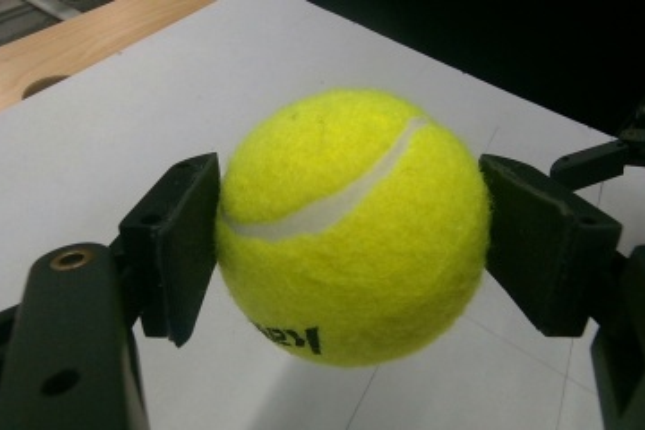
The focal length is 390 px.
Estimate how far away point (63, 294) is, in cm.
6.2
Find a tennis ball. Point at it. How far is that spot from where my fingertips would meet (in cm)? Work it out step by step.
Where the fingertips would meet: pixel (339, 198), depth ≈ 10.8 cm
Tennis ball: pixel (352, 226), depth ≈ 6.3 cm
Ahead = object depth - fingertip depth = 6.3 - 10.8 = -4.5 cm
Right of the fingertips ≈ 0.0 cm
Down from the fingertips ≈ 0.7 cm
Straight-line distance = sqrt(ahead^2 + right^2 + down^2) = sqrt((-4.5)^2 + 0.0^2 + 0.7^2) = 4.6 cm
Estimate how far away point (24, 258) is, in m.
0.21
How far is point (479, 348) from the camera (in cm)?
21.6
